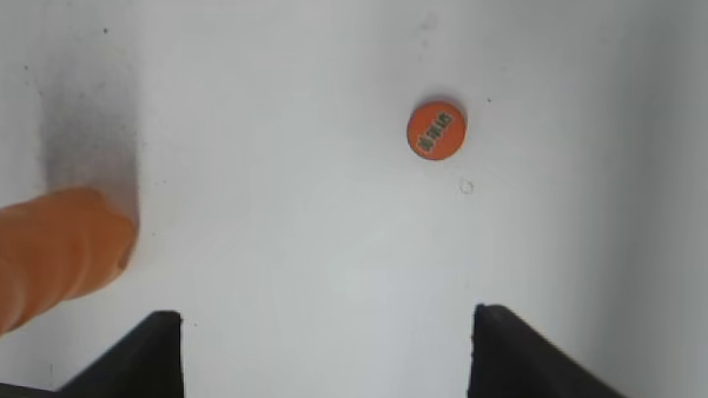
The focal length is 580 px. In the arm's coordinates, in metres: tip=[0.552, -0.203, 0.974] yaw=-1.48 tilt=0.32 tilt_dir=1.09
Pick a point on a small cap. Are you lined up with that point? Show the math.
Small cap: pixel (437, 127)
Going straight down, the gripper lands at: (417, 194)
Error right in the image: about 0.009 m
Error up in the image: about 0.033 m
Image right, in the arm's axes = (cos(yaw), sin(yaw)) = (cos(-1.48), sin(-1.48)) = (0.091, -0.996)
Image up, in the arm's axes = (-sin(yaw), cos(yaw)) = (0.996, 0.091)
Move = error right * image right + error up * image up = 0.009 * (0.091, -0.996) + 0.033 * (0.996, 0.091) = (0.034, -0.006) m
Goal = tip + move = (0.552, -0.203) + (0.034, -0.006) = (0.586, -0.209) m
Length of the move = sqrt(0.034^2 + (-0.006)^2) = 0.035 m
Lined up (within 0.02 m)? 0.035 >= 0.02, so no
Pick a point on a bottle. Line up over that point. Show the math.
Bottle: pixel (54, 247)
Going straight down, the gripper lands at: (417, 194)
Error right in the image: about -0.162 m
Error up in the image: about -0.022 m
Image right, in the arm's axes = (cos(yaw), sin(yaw)) = (cos(-1.48), sin(-1.48)) = (0.091, -0.996)
Image up, in the arm's axes = (-sin(yaw), cos(yaw)) = (0.996, 0.091)
Move = error right * image right + error up * image up = -0.162 * (0.091, -0.996) + (-0.022) * (0.996, 0.091) = (-0.037, 0.159) m
Goal = tip + move = (0.552, -0.203) + (-0.037, 0.159) = (0.515, -0.044) m
Length of the move = sqrt((-0.037)^2 + 0.159^2) = 0.163 m
Lined up before moving (within 0.02 m)? 0.163 >= 0.02, so no
